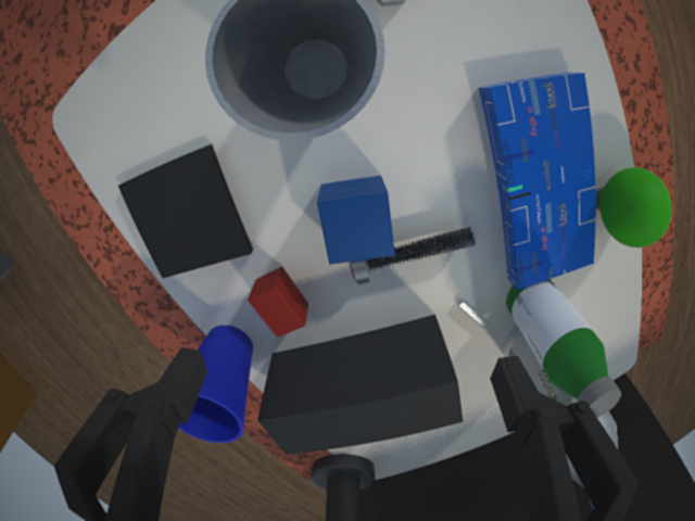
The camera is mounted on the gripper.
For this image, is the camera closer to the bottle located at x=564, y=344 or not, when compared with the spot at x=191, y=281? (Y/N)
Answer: Y
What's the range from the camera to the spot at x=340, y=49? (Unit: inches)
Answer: approximately 7.7 in
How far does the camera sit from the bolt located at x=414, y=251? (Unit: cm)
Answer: approximately 25.2 cm
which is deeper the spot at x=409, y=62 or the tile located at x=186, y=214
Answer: the tile located at x=186, y=214
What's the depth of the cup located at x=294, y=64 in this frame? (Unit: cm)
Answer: approximately 20.2 cm
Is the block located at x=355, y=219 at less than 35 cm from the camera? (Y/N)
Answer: Y
